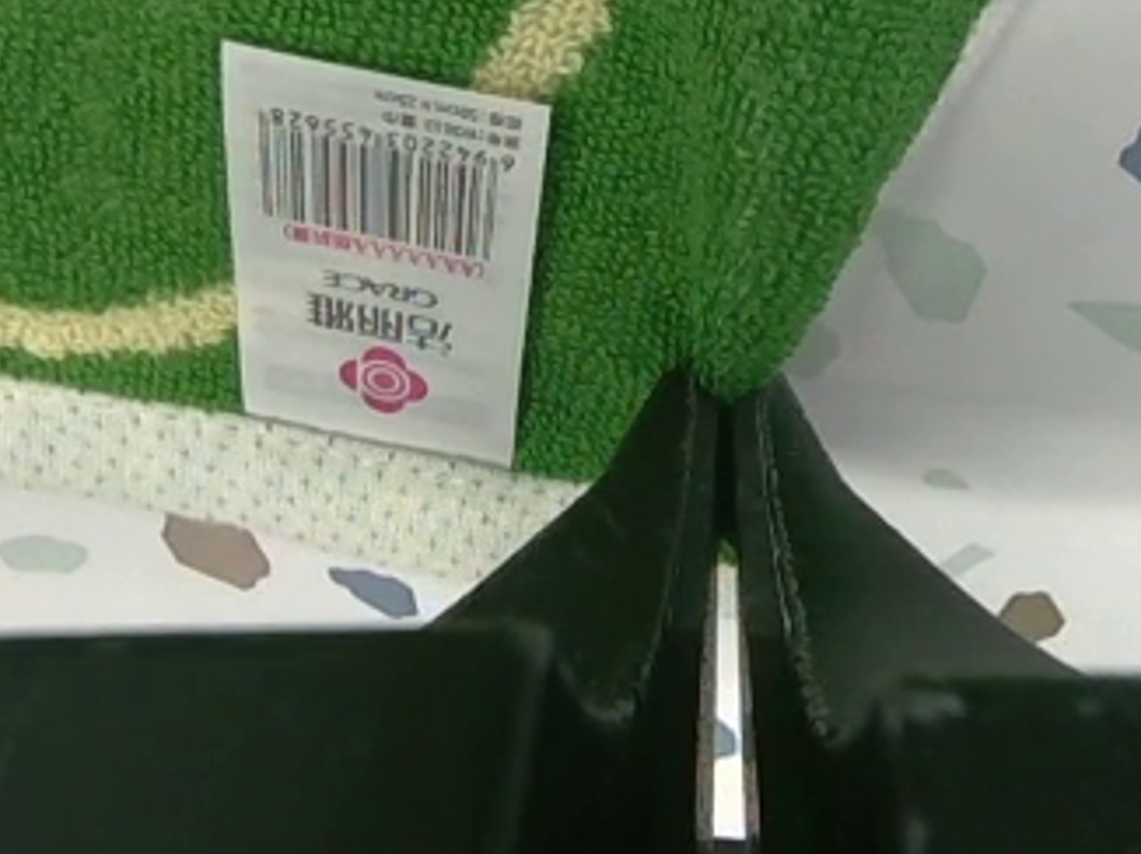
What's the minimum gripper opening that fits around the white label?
Approximately 30 mm.

